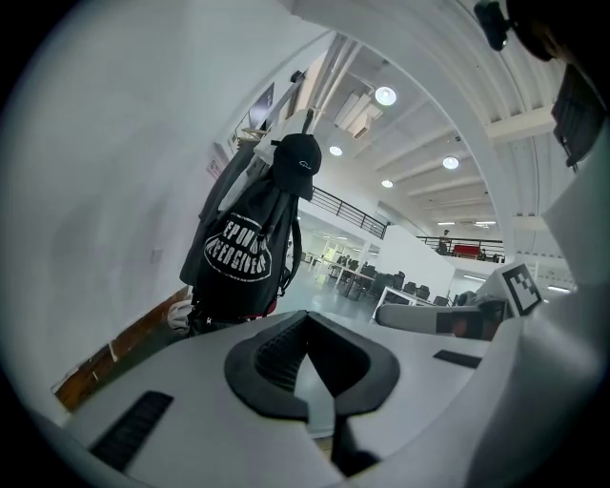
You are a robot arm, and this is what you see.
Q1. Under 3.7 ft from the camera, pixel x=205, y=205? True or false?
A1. true

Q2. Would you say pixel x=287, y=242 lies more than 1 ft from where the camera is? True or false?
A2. true

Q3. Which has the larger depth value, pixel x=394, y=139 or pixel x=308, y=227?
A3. pixel x=308, y=227

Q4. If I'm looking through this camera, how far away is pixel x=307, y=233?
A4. about 22.2 ft

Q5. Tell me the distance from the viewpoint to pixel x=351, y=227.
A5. about 21.9 ft

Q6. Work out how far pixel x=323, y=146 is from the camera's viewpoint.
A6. about 19.2 ft

